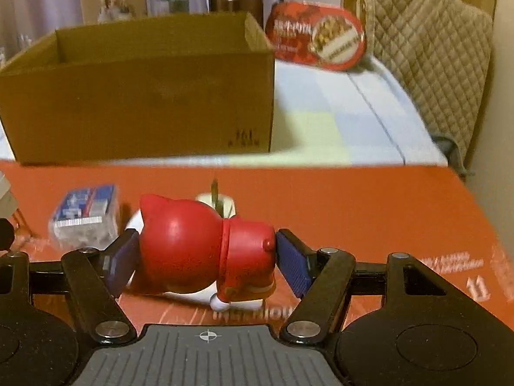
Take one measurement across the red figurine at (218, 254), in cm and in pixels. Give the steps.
Real span ≈ 5.4 cm
Edge pixels: (140, 242), (275, 263)
Span in pixels = sqrt((275 - 140)^2 + (263 - 242)^2) = 137 px
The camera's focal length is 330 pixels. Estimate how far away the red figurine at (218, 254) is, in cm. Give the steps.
Distance = focal length * real span / span in pixels = 330 * 5.4 / 137 = 13.0 cm
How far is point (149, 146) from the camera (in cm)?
37.6
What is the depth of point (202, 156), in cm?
38.7
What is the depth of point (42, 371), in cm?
4.1
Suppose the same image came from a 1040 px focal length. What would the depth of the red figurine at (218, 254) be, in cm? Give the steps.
Distance = focal length * real span / span in pixels = 1040 * 5.4 / 137 = 41.0 cm
